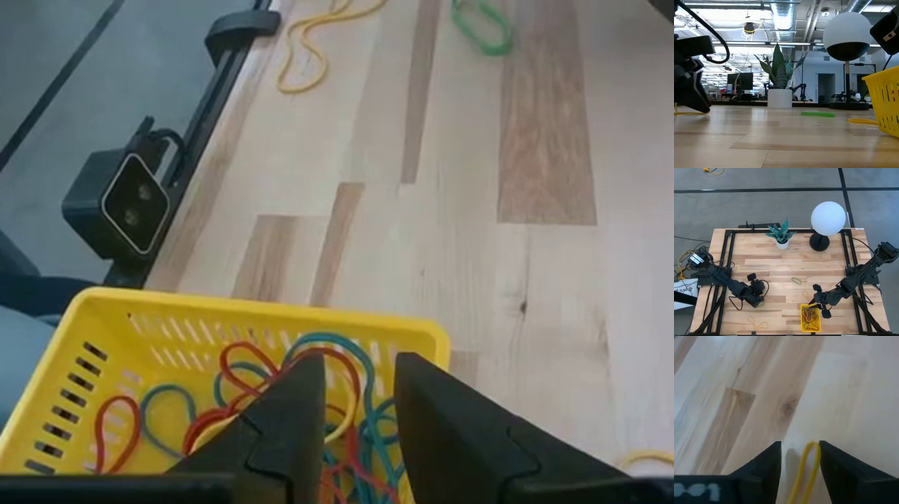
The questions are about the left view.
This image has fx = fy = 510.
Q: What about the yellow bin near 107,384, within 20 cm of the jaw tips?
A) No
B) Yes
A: B) Yes
